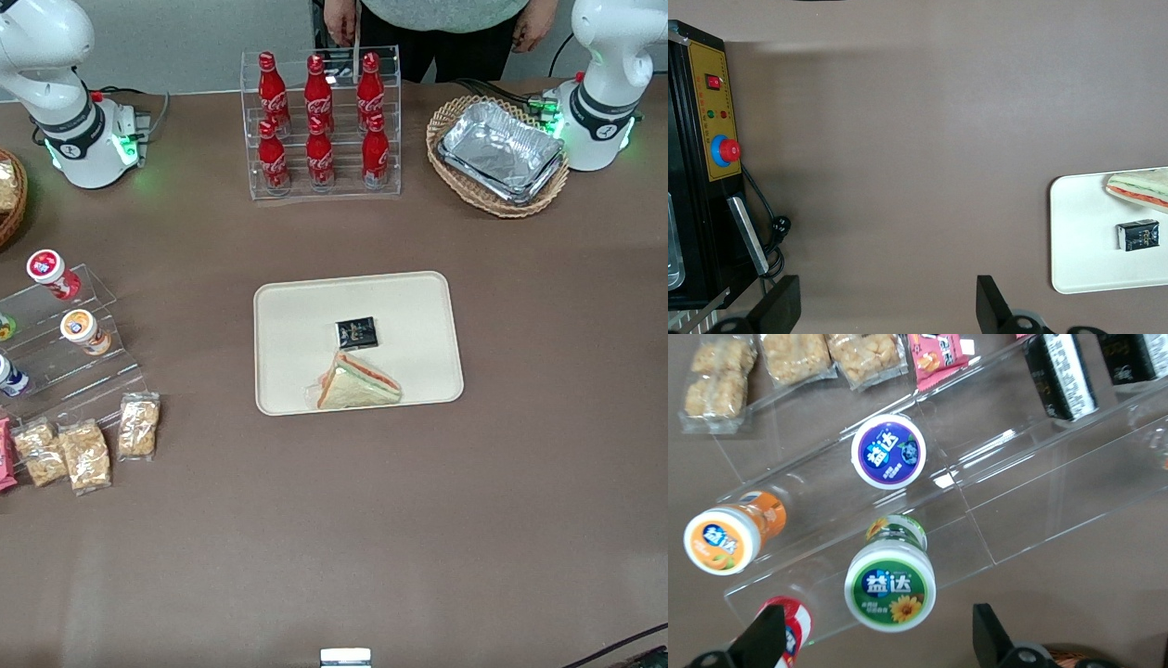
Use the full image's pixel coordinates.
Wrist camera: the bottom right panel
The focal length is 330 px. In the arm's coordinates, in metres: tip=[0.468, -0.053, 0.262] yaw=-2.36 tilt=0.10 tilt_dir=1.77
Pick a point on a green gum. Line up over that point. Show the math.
Green gum: pixel (891, 584)
Where the gripper would land: (889, 575)
Gap right in the picture ≈ 0.001 m
Gap up in the picture ≈ -0.006 m
Picture right, in the arm's axes = (cos(yaw), sin(yaw)) = (cos(-2.36), sin(-2.36)) = (-0.710, -0.704)
Picture up, in the arm's axes = (-sin(yaw), cos(yaw)) = (0.704, -0.710)
Move = gap right × picture right + gap up × picture up = 0.001 × (-0.710, -0.704) + (-0.006) × (0.704, -0.710) = (-0.005, 0.004) m
Target = tip + move = (0.468, -0.053) + (-0.005, 0.004) = (0.463, -0.049) m
Distance to move = √((-0.005)² + 0.004²) = 0.006 m
Lined up to begin with (within 0.02 m)? 0.006 < 0.02, so yes
